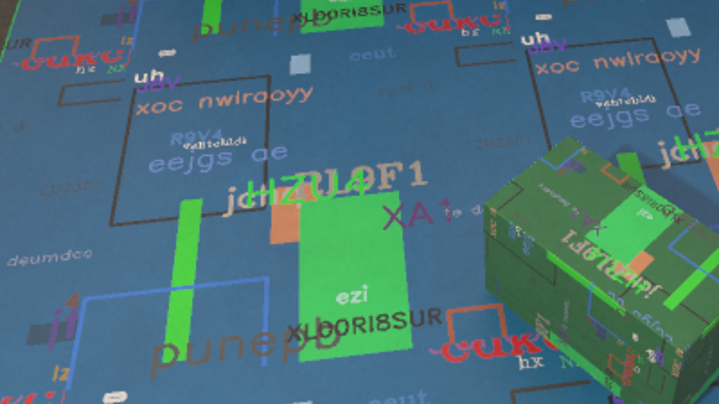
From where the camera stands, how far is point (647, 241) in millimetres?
446

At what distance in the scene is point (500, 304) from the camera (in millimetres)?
520

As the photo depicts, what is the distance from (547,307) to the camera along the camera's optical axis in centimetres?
48.2

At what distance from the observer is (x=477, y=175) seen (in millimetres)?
579

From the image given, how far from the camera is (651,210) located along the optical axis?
1.498 feet

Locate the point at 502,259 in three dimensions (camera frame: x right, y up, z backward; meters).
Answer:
(0.072, -0.029, -0.491)

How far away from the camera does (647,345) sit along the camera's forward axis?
0.43 meters

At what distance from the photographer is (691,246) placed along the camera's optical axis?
0.44m

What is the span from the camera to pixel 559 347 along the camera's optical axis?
49.6 cm

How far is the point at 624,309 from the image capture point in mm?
425
